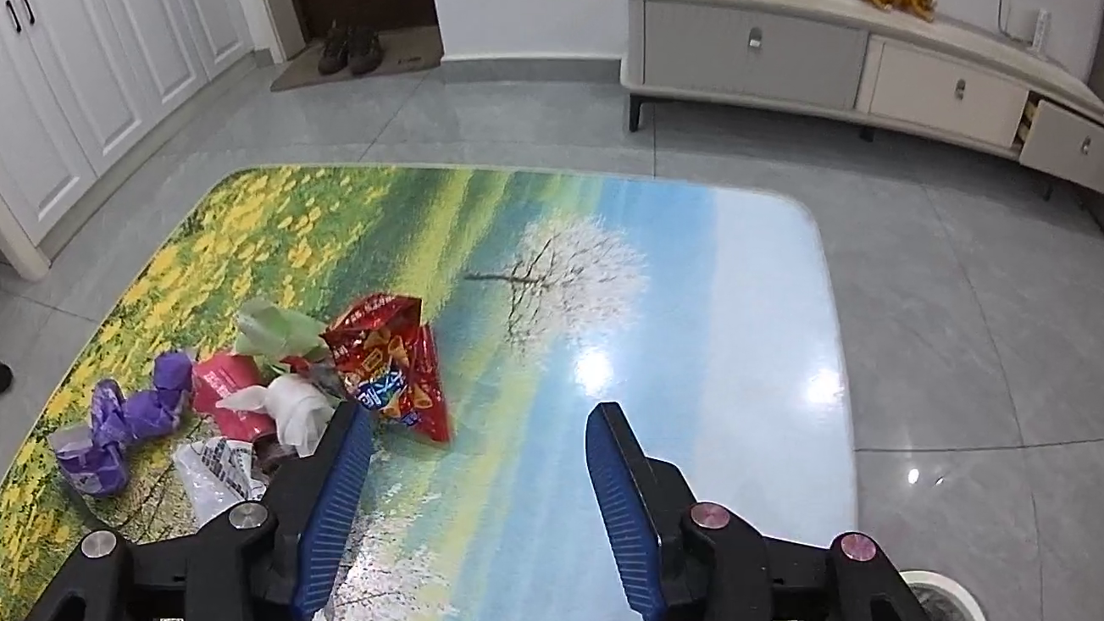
Q: More than 100mm wide: is that true of the red snack bag at (383, 352)? Return JSON.
A: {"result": false}
Q: Estimate how far from the lens the red snack bag at (383, 352) is. (in millimetres) Return JSON.
A: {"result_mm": 270}
